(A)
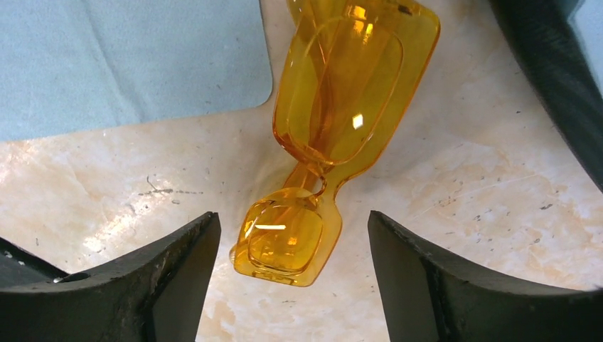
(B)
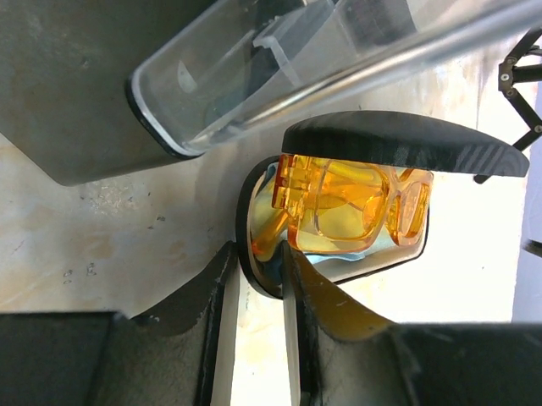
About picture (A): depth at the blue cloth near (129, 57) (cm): 12
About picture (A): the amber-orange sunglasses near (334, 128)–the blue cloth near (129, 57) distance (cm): 8
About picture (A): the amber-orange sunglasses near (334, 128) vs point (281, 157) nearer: amber-orange sunglasses near (334, 128)
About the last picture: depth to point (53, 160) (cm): 10
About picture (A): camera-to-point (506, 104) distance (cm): 14
